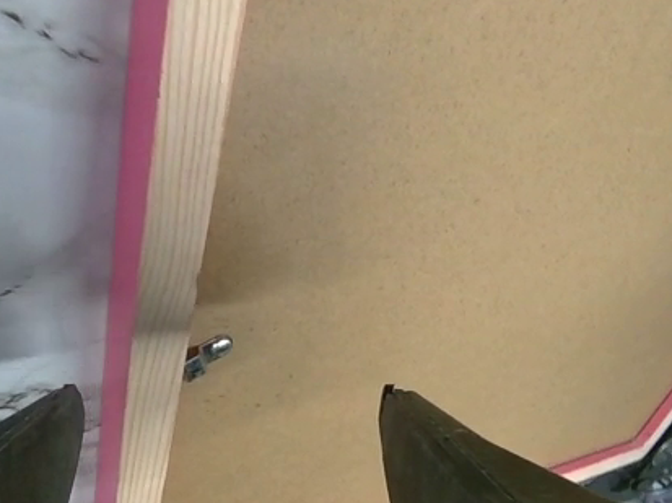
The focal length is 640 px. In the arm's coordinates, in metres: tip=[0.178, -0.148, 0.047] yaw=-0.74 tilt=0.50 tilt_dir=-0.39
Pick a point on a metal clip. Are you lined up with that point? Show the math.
Metal clip: pixel (202, 354)
Spot straight below the gripper: (197, 346)
Error right in the image: about 0.005 m
Error up in the image: about -0.013 m
Image right, in the arm's axes = (cos(yaw), sin(yaw)) = (cos(-0.74), sin(-0.74)) = (0.738, -0.674)
Image up, in the arm's axes = (-sin(yaw), cos(yaw)) = (0.674, 0.738)
Move = error right * image right + error up * image up = 0.005 * (0.738, -0.674) + (-0.013) * (0.674, 0.738) = (-0.005, -0.013) m
Target = tip + move = (0.178, -0.148) + (-0.005, -0.013) = (0.173, -0.161) m
Length of the move = sqrt((-0.005)^2 + (-0.013)^2) = 0.014 m
Lined up (within 0.02 m)? 0.014 < 0.02, so yes
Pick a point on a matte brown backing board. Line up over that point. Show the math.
Matte brown backing board: pixel (498, 196)
Spot straight below the gripper: (197, 346)
Error right in the image: about 0.105 m
Error up in the image: about 0.012 m
Image right, in the arm's axes = (cos(yaw), sin(yaw)) = (cos(-0.74), sin(-0.74)) = (0.738, -0.674)
Image up, in the arm's axes = (-sin(yaw), cos(yaw)) = (0.674, 0.738)
Move = error right * image right + error up * image up = 0.105 * (0.738, -0.674) + 0.012 * (0.674, 0.738) = (0.086, -0.062) m
Target = tip + move = (0.178, -0.148) + (0.086, -0.062) = (0.264, -0.210) m
Length of the move = sqrt(0.086^2 + (-0.062)^2) = 0.106 m
Lined up to begin with (within 0.02 m)? 0.106 >= 0.02, so no
